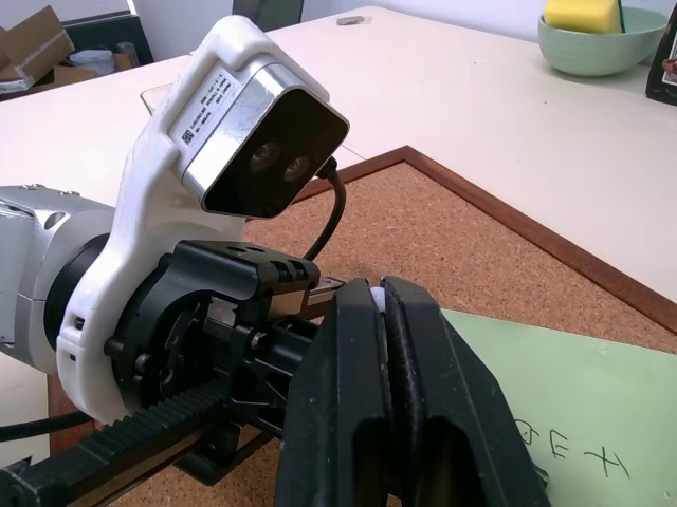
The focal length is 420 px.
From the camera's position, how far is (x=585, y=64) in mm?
462

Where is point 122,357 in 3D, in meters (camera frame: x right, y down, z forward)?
(-0.054, 0.027, 0.107)

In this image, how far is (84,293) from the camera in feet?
0.35

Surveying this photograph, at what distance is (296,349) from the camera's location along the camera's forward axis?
10.6 cm

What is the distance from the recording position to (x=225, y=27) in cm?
9.9

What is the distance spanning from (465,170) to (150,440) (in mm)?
317

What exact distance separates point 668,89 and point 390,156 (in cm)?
30.7

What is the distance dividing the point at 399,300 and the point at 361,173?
0.875 feet

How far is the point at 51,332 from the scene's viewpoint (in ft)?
0.43

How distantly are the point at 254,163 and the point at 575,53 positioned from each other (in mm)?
504

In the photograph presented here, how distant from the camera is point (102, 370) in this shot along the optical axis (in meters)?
0.11

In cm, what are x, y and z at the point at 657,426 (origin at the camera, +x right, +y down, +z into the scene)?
(11.7, 6.2, 14.8)

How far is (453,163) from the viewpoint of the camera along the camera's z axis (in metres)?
0.35

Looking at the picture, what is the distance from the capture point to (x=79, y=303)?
0.11 m

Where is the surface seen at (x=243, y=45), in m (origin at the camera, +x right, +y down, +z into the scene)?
(-0.021, -0.050, 0.098)

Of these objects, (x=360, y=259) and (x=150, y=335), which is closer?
(x=150, y=335)

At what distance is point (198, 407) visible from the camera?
0.336 feet

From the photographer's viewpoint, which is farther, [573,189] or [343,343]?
[573,189]

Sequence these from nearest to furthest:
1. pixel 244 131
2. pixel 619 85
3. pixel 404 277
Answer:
pixel 244 131 → pixel 404 277 → pixel 619 85

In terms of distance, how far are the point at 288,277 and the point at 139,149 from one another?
53 millimetres

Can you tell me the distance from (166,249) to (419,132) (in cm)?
33.7

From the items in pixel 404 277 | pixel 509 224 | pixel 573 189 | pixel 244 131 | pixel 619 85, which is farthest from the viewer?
pixel 619 85

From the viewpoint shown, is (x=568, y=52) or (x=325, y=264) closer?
(x=325, y=264)
